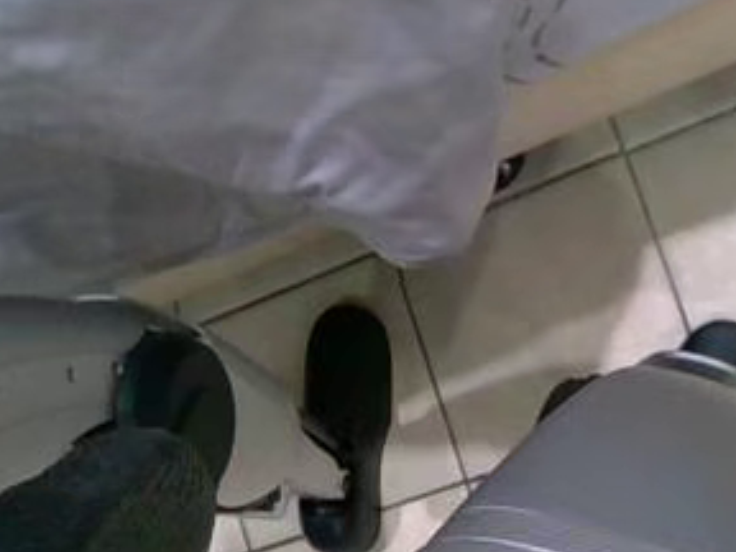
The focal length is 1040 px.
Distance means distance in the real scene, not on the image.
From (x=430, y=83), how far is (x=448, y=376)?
390 millimetres

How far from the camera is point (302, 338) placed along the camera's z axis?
75.9 cm

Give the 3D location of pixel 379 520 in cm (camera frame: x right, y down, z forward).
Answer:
(0.9, 17.5, 72.9)

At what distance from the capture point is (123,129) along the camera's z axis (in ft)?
1.135

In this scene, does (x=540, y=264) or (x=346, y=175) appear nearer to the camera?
(x=346, y=175)

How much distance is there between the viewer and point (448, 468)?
71.8cm

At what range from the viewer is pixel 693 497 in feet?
0.733

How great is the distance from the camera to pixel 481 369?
71.5 cm

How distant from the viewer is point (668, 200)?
0.680 m

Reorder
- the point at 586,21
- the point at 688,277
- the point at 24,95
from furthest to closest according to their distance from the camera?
the point at 688,277, the point at 586,21, the point at 24,95

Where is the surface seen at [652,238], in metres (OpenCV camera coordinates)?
(0.190, -0.024, 0.682)

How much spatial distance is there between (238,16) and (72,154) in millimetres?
129

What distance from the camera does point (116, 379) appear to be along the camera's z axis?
1.344 ft

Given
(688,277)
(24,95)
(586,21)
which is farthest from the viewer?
(688,277)

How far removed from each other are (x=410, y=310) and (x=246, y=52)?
41.6cm

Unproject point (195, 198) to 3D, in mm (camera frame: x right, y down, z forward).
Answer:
(-75, -33, 470)

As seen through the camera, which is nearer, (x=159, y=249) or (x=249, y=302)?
(x=159, y=249)

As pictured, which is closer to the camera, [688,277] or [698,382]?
[698,382]

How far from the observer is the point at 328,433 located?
0.696 metres

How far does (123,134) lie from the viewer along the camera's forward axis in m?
0.350

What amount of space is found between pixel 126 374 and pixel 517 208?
372mm

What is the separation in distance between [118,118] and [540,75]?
0.601 ft

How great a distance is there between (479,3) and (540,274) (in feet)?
1.232
